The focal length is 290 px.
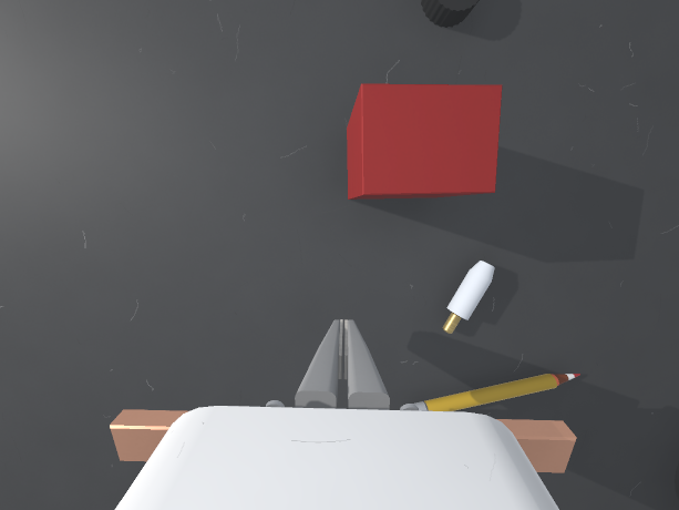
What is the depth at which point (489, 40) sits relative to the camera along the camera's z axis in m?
0.135

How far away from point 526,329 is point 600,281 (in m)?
0.049

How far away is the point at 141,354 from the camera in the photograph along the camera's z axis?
14.8 centimetres

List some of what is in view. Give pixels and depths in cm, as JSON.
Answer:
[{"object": "pen", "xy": [495, 393], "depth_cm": 15.7}, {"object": "block", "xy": [423, 141], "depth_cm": 9.1}, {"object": "plug", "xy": [469, 294], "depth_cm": 14.3}]

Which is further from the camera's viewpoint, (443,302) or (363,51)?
(443,302)

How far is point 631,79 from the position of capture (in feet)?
0.464

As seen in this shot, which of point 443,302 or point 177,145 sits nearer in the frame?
point 177,145

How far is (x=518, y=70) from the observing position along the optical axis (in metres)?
0.138

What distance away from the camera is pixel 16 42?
123 millimetres

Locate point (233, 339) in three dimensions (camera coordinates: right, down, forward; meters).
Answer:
(-0.055, 0.044, 0.150)

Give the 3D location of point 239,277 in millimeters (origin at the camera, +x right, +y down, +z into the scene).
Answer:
(-50, 12, 145)

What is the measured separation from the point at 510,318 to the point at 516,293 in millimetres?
15

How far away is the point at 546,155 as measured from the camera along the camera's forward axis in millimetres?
145

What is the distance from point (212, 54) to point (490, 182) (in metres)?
0.129

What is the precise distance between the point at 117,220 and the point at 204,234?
3.9 cm

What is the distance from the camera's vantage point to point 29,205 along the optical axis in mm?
134

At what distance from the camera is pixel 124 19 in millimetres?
124

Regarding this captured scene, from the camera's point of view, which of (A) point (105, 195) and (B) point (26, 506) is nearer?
(A) point (105, 195)
